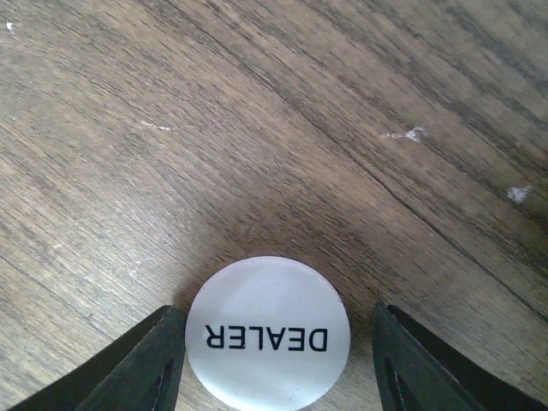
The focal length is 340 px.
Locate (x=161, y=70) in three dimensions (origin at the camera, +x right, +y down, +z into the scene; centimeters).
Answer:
(-3.0, -3.6, 8.8)

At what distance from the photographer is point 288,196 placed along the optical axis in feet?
0.30

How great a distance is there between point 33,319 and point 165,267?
44mm

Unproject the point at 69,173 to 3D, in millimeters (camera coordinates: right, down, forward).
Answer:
(-56, -9, 92)

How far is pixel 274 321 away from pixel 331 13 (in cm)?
8.2

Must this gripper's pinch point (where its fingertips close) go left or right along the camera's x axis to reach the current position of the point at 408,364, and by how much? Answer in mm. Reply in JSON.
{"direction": "right", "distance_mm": 27}

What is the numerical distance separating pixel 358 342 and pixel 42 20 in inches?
4.89

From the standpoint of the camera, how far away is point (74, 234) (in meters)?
0.10

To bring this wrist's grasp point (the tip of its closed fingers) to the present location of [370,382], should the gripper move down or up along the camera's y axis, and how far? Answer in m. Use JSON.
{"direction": "down", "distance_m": 0.019}

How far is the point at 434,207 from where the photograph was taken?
0.303 ft

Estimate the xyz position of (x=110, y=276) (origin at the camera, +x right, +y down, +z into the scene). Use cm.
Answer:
(-4.7, 2.1, 9.6)

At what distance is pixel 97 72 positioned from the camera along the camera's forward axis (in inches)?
3.49

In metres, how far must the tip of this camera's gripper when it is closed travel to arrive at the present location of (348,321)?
0.02

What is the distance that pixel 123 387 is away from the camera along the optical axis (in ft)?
0.20

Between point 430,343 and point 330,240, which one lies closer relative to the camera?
point 430,343

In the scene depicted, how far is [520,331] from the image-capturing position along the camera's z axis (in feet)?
0.32

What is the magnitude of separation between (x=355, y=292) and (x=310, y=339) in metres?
0.02

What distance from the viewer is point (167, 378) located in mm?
83

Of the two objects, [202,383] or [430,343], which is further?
[202,383]

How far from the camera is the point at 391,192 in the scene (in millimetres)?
92

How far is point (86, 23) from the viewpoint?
0.285ft

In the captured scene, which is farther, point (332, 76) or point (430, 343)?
point (332, 76)

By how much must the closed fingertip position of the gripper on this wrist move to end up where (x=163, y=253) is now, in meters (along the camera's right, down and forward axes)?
(-0.033, -0.021, 0.000)

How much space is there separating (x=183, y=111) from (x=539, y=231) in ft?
0.34
